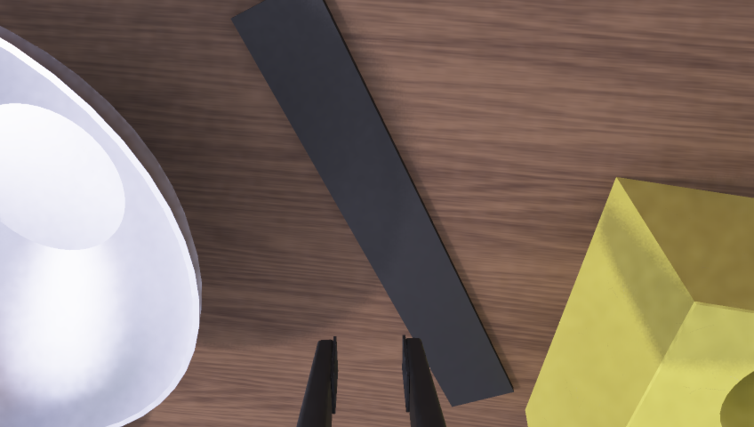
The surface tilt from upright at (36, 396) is 29 deg.
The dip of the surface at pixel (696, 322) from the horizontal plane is 0 deg.
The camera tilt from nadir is 31 deg.
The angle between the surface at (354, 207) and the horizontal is 0 deg.
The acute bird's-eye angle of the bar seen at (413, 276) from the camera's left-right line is 64 deg.
